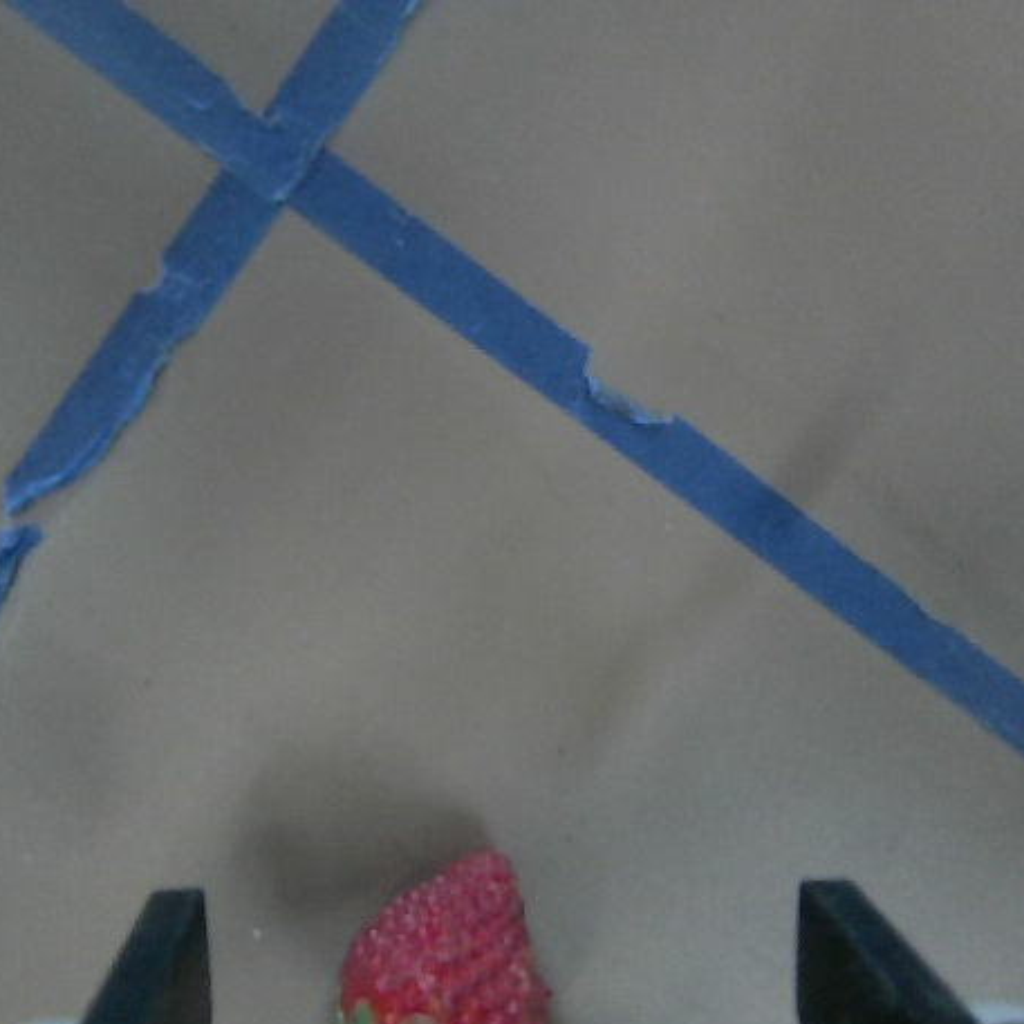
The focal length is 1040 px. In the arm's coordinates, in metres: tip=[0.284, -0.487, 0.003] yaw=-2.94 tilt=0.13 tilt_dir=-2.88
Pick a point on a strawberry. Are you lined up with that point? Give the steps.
Strawberry: pixel (442, 987)
Spot straight below the gripper: (496, 915)
Gap right in the image ≈ -0.010 m
Gap up in the image ≈ -0.001 m
Image right, in the arm's axes = (cos(yaw), sin(yaw)) = (cos(-2.94), sin(-2.94)) = (-0.980, -0.200)
Image up, in the arm's axes = (-sin(yaw), cos(yaw)) = (0.200, -0.980)
Move = gap right × image right + gap up × image up = -0.010 × (-0.980, -0.200) + (-0.001) × (0.200, -0.980) = (0.010, 0.003) m
New position = tip + move = (0.284, -0.487) + (0.010, 0.003) = (0.294, -0.484) m
Distance to move = √(0.010² + 0.003²) = 0.010 m
Lined up (within 0.02 m)? 0.010 < 0.02, so yes
